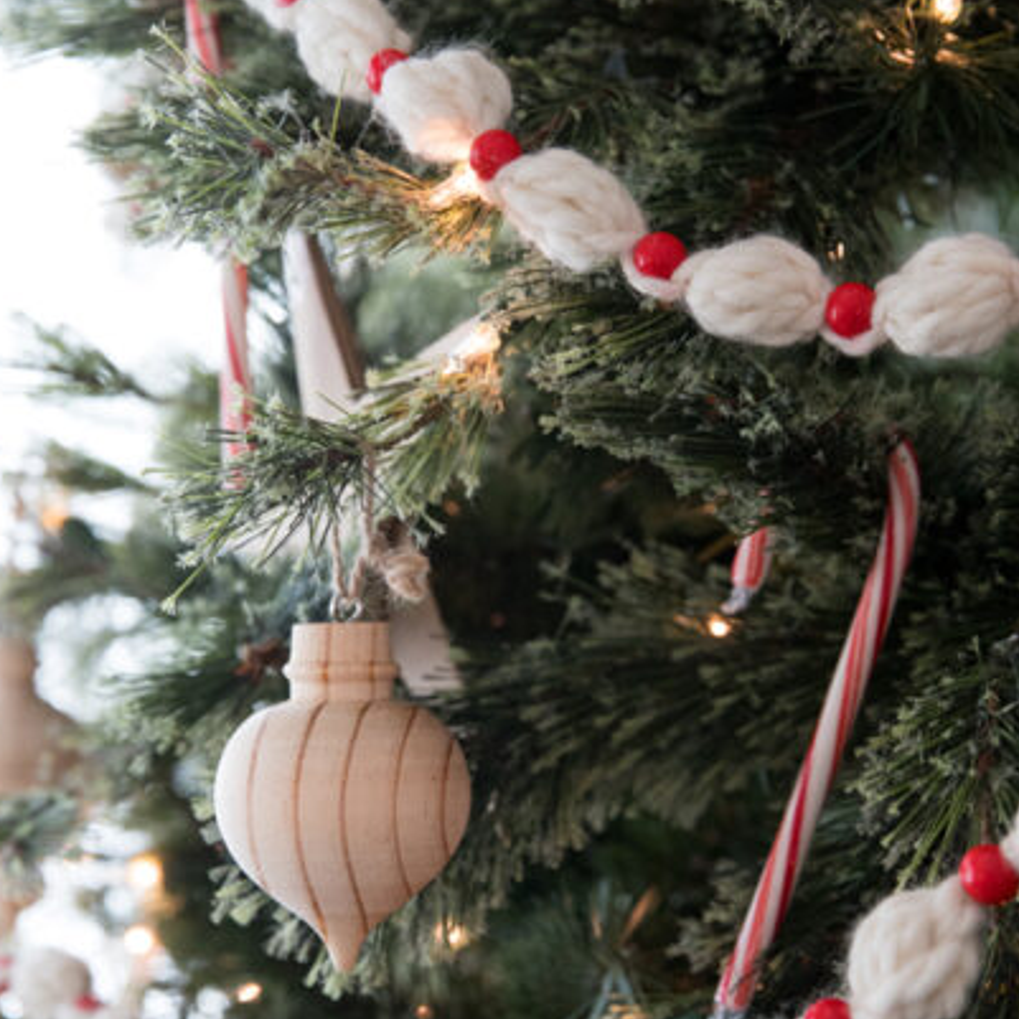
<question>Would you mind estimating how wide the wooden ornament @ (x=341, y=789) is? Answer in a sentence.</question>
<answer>Edge to edge, the wooden ornament @ (x=341, y=789) spans 2.4 inches.</answer>
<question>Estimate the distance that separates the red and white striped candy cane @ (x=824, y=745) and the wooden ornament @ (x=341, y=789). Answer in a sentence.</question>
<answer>Taking depth into account, the red and white striped candy cane @ (x=824, y=745) and the wooden ornament @ (x=341, y=789) are 4.7 inches apart.</answer>
